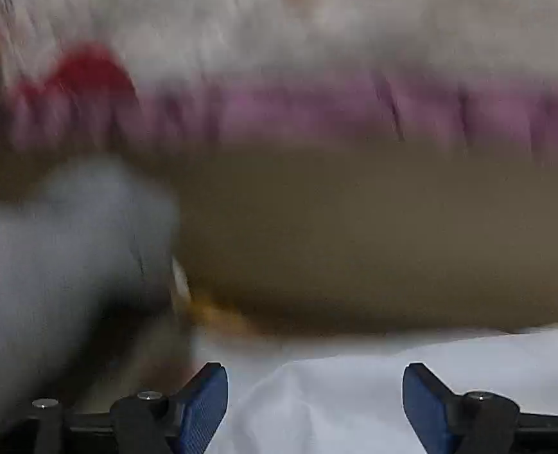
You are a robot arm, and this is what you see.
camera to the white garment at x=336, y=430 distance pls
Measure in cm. 33.5
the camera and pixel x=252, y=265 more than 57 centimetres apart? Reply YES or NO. NO
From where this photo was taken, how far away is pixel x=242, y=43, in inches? 12.7
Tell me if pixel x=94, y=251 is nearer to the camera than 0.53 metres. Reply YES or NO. YES
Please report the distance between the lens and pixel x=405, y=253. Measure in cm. 36.0
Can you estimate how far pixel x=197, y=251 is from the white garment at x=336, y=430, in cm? 20.2
